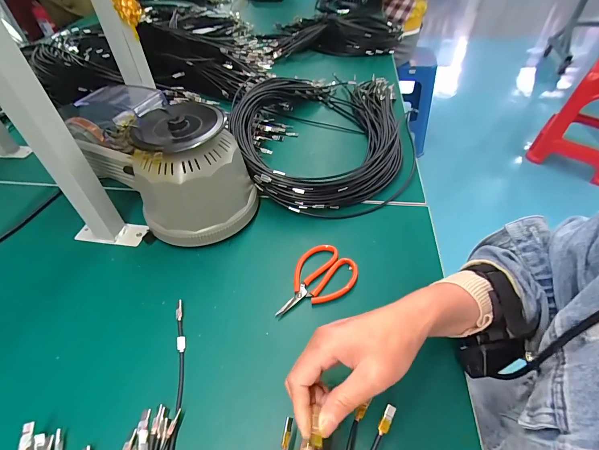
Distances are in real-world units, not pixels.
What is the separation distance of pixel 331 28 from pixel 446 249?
1740 millimetres

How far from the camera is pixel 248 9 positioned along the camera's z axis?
4.777 feet

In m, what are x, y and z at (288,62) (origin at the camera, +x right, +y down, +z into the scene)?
(-0.032, -0.456, 0.901)

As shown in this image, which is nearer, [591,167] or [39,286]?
[39,286]

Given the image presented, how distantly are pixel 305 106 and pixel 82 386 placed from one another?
62.5 centimetres

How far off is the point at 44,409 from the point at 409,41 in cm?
172.5

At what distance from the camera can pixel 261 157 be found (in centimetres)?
57.9

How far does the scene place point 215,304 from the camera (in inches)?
14.99

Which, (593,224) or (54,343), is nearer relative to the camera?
(593,224)

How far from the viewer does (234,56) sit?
794 mm

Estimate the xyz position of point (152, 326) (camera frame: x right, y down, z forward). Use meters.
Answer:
(-0.167, 0.116, 0.365)

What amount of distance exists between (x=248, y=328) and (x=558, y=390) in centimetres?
27.7

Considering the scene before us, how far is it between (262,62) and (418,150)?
1.255m

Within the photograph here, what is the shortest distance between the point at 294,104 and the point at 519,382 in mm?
616

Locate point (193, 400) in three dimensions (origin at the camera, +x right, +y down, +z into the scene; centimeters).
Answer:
(-10.2, 16.8, 30.7)

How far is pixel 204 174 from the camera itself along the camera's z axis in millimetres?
380

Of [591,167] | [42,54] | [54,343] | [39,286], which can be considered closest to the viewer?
[54,343]

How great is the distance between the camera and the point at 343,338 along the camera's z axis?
0.241 metres

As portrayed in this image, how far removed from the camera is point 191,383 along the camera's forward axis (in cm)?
31.8

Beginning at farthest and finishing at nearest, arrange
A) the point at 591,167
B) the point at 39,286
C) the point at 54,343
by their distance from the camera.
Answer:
1. the point at 591,167
2. the point at 39,286
3. the point at 54,343

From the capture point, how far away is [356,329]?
246mm

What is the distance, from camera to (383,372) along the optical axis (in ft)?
0.771

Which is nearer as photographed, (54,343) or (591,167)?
(54,343)
